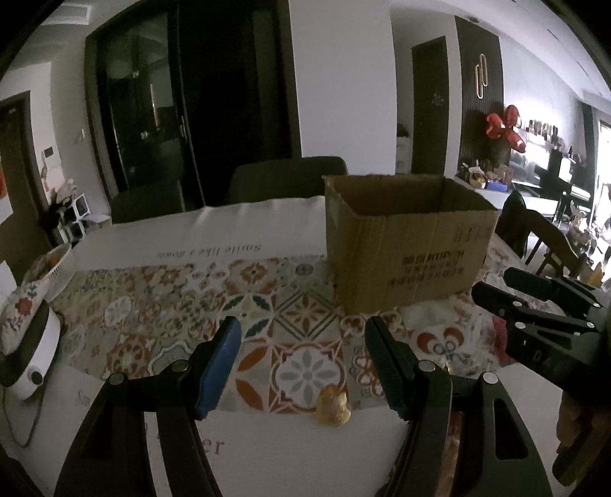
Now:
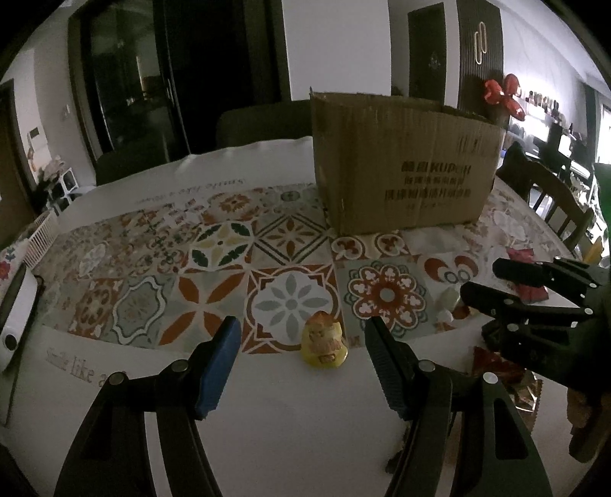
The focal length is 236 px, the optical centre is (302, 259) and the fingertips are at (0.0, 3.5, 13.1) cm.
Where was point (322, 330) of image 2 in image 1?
[332, 398]
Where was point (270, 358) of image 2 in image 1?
[291, 417]
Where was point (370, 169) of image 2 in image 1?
[375, 267]
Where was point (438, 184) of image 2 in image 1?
[434, 269]
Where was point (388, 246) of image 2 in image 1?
[387, 323]
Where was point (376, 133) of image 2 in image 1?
[382, 235]
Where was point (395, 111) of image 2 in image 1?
[401, 217]
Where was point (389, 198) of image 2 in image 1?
[391, 285]
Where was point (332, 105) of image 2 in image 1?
[346, 211]
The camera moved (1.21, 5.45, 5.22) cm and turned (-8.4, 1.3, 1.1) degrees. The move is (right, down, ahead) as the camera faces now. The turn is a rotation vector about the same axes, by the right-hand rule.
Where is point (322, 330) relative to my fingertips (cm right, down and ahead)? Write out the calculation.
Match in image 1: (332, 398)
Lens distortion: too large to triangulate
Depth ≈ 17.0 cm
Right of the camera ≈ 1.5 cm
Down from the camera ≈ 5.3 cm
Offset = (right, down, depth) - fingertips = (1.5, 5.3, 17.0) - (0.0, 3.5, 13.1) = (1.5, 1.8, 3.9) cm
Between the fingers? no
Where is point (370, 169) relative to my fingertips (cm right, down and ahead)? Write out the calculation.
Match in image 1: (375, 267)
Lens distortion: too large to triangulate
Depth ≈ 20.8 cm
Right of the camera ≈ 6.5 cm
Down from the camera ≈ -8.6 cm
Offset = (right, down, depth) - fingertips = (6.5, -8.6, 20.8) - (0.0, 3.5, 13.1) = (6.5, -12.1, 7.7) cm
Between the fingers? no
